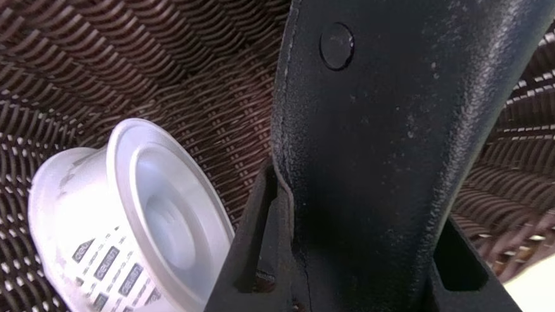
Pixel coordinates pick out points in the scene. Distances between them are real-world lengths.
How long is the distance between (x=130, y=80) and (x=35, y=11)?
0.220ft

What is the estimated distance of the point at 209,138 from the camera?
10.47 inches

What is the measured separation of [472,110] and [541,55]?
0.515 ft

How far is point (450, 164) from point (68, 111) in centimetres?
23.8

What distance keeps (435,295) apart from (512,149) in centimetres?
16.5

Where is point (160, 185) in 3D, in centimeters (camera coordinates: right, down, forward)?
(-5.3, 1.4, 19.2)

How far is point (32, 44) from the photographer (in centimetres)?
20.0

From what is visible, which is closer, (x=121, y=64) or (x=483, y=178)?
(x=483, y=178)

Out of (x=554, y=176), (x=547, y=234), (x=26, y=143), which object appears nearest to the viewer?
(x=547, y=234)

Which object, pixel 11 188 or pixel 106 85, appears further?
pixel 106 85

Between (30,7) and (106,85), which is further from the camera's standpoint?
(106,85)

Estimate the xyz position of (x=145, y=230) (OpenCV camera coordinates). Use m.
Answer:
(-0.048, 0.027, 0.152)

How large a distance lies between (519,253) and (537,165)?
6.1 centimetres

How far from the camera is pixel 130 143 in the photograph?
175 mm

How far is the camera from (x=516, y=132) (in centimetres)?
21.3

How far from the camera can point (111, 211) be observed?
0.496 ft

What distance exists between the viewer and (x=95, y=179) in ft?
0.525

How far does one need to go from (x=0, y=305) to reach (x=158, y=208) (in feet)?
0.259

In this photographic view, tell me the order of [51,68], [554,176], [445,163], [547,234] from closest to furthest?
[445,163] < [547,234] < [554,176] < [51,68]

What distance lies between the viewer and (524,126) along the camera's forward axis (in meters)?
0.208

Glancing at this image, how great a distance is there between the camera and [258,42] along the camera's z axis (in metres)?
0.263

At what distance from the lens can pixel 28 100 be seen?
228 mm

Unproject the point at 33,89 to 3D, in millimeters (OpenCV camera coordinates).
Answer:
(-126, -34, 223)
